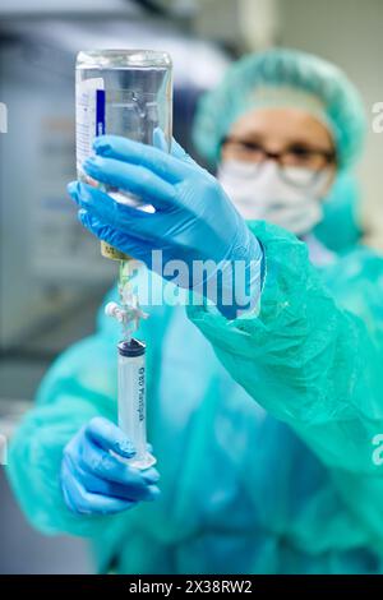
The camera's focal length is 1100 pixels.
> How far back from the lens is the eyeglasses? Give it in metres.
about 1.23 m
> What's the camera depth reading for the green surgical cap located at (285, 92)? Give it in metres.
about 1.29 m
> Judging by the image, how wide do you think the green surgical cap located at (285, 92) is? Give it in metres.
about 0.19 m
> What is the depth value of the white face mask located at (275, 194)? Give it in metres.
about 1.22 m
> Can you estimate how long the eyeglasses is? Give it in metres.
about 0.13 m
